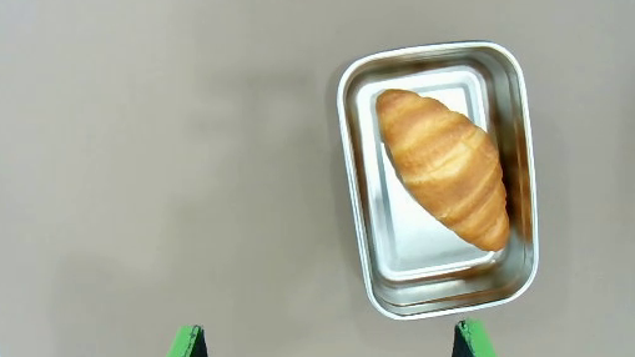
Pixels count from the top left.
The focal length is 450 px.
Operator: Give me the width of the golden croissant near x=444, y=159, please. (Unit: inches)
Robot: Close to 2.6 in.
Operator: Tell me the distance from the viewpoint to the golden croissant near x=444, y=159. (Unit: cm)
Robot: 29.2 cm, roughly.
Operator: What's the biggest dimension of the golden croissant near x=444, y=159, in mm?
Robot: It's 120 mm long.
